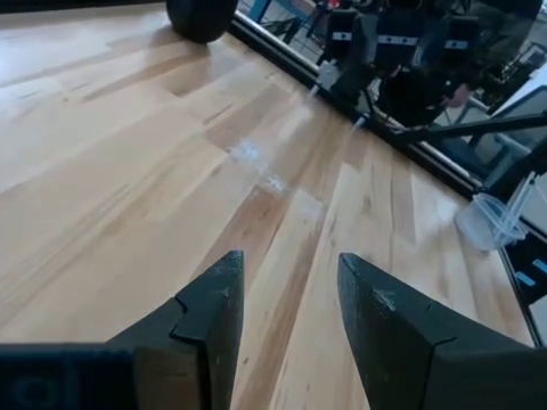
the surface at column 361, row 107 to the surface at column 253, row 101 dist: 10.8 in
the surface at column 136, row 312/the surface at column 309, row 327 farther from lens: the surface at column 309, row 327
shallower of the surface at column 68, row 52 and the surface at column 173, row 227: the surface at column 173, row 227
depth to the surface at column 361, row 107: 28.5 in
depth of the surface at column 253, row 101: 21.3 in
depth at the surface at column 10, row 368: 1.4 in
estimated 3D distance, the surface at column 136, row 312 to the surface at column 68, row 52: 12.0 in
